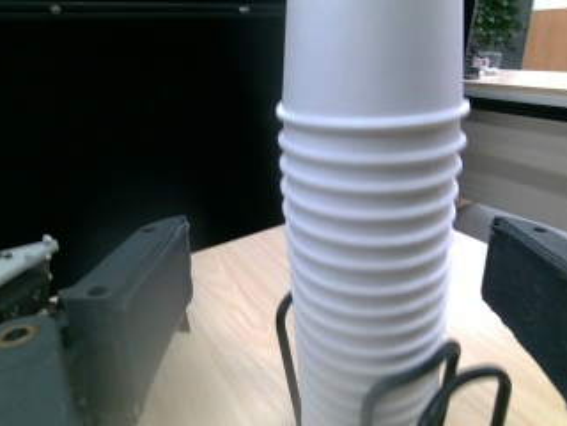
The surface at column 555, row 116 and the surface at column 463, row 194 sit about 0.76 meters from each other.
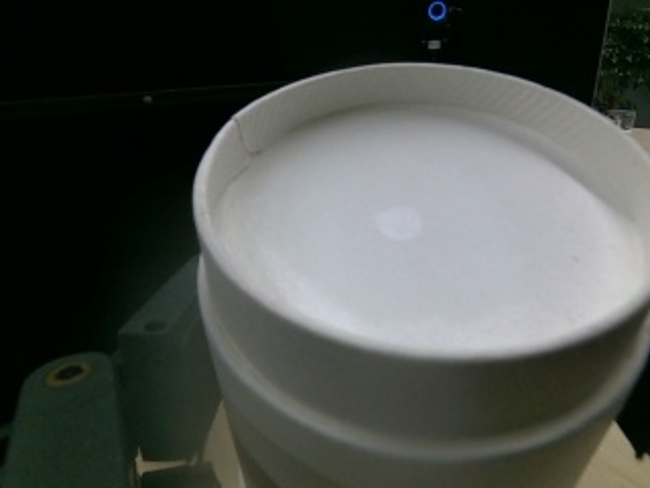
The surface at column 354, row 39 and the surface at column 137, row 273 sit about 0.88 meters from each other.
